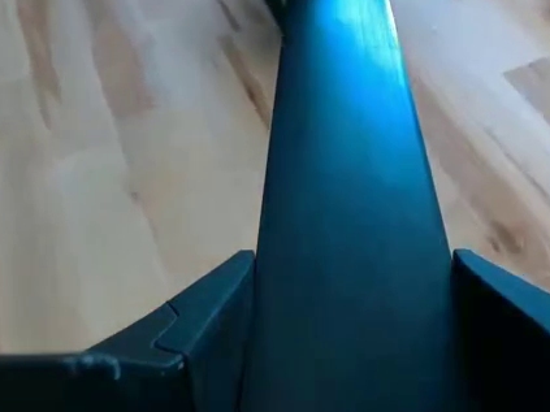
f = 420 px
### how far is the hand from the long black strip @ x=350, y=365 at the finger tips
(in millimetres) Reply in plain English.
The Euclidean distance from the gripper fingertips to the long black strip is 33 millimetres.

